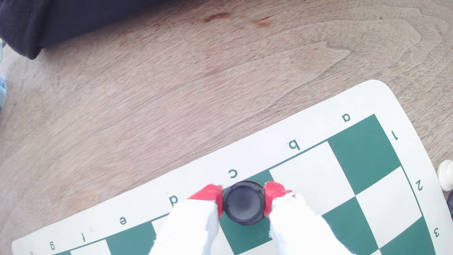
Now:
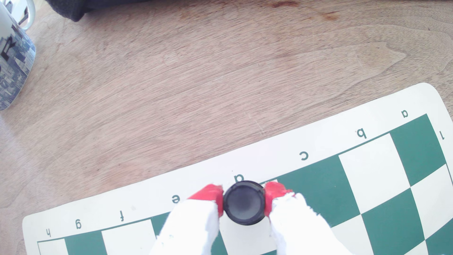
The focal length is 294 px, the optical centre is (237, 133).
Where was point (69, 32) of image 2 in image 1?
[30, 68]
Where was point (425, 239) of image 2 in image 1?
[379, 248]
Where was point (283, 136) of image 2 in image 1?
[212, 155]
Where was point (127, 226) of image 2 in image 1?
[89, 246]
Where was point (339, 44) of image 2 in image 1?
[271, 52]
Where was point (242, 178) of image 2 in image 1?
[176, 199]
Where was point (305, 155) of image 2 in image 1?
[234, 173]
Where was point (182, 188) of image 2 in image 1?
[129, 210]
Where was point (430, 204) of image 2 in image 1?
[383, 211]
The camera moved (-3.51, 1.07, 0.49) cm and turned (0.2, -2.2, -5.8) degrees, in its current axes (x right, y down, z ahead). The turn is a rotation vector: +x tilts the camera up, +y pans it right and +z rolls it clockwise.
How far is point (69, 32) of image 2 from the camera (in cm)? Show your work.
In image 1: (30, 68)
Lens distortion: too large to triangulate
Depth ≈ 22.5 cm
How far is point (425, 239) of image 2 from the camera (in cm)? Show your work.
In image 1: (379, 248)
Lens distortion: too large to triangulate
Depth ≈ 12.8 cm
